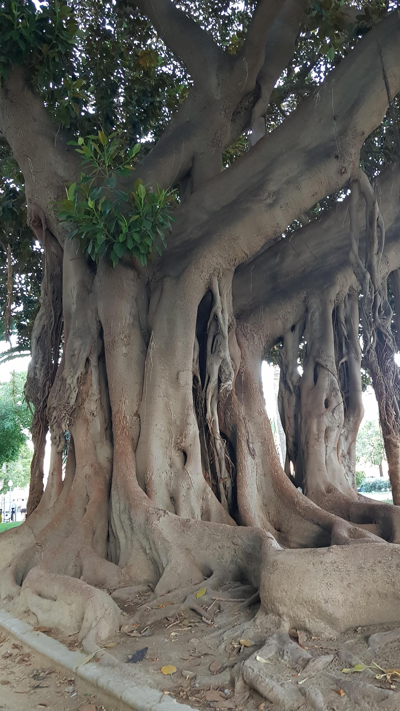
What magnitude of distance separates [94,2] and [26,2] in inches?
86.0

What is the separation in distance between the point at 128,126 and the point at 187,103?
159 cm

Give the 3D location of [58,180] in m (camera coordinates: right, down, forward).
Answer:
(-1.49, -1.85, 5.45)

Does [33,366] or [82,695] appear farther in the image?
[33,366]

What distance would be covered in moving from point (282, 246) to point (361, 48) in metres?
2.18

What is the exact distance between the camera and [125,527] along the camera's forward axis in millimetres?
4215

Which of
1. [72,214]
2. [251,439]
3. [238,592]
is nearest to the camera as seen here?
[238,592]

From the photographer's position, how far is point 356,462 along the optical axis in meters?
7.22

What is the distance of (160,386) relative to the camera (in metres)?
4.87

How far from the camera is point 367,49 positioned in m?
4.66

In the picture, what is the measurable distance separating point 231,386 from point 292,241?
2.02 meters

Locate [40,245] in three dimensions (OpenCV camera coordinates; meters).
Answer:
(-1.94, -1.34, 6.31)

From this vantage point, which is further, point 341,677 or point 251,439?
point 251,439

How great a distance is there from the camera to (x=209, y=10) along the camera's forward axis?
710cm

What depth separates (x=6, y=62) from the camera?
16.4ft

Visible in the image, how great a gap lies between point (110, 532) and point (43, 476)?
77.4 inches

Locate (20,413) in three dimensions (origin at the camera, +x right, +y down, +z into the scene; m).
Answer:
(-5.23, 1.70, 15.05)

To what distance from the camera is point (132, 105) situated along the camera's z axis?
22.8 feet

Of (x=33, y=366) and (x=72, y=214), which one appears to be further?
(x=33, y=366)

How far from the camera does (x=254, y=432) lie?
18.1 feet

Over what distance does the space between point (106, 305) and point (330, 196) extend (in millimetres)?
4034

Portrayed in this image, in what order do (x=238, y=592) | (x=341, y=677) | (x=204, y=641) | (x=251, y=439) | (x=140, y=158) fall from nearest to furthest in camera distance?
(x=341, y=677) → (x=204, y=641) → (x=238, y=592) → (x=251, y=439) → (x=140, y=158)

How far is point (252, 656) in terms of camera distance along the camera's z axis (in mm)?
2428
